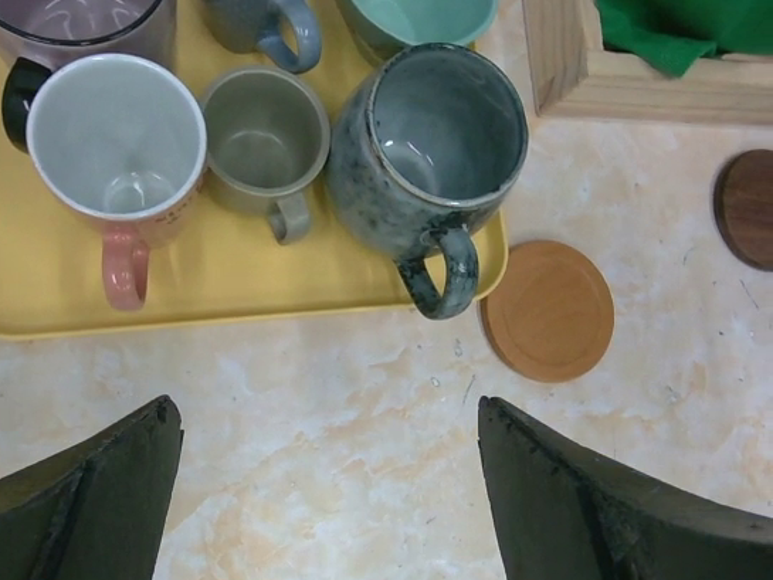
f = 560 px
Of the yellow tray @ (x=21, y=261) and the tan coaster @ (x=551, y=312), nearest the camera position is the yellow tray.
